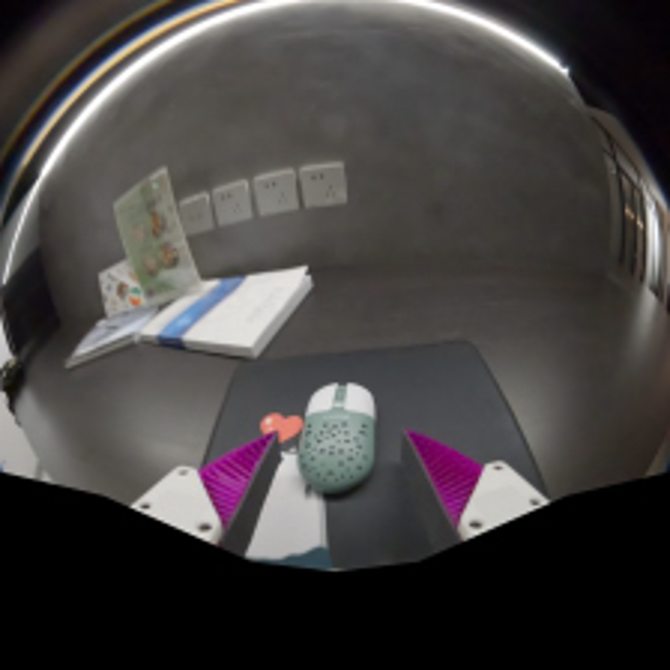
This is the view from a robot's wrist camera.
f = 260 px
[INFO] closest to lens, the spot at (246, 459) or the spot at (291, 324): the spot at (246, 459)
[INFO] the spot at (333, 285) depth from viewpoint: 49.9 cm
[INFO] the spot at (333, 285) distance from the spot at (246, 459): 41.3 cm
[INFO] farther from viewpoint the spot at (279, 180) vs the spot at (411, 384): the spot at (279, 180)
[INFO] shallower of the spot at (384, 429) and the spot at (354, 276): the spot at (384, 429)
